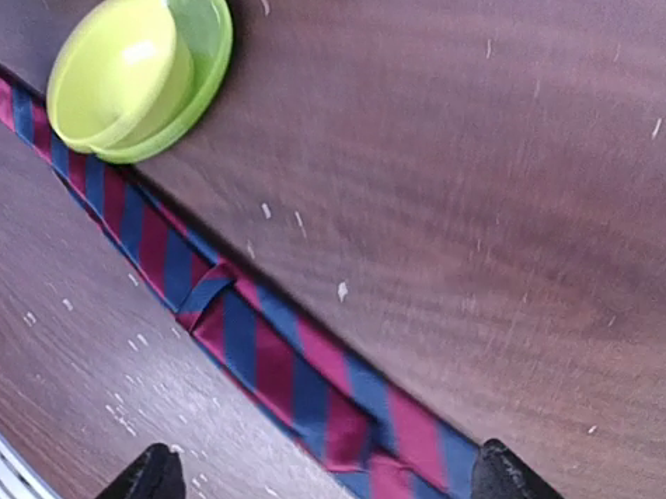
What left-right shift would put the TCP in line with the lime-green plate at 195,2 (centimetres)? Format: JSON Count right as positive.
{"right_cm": -9.3}
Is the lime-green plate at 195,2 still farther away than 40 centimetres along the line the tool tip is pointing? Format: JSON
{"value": false}
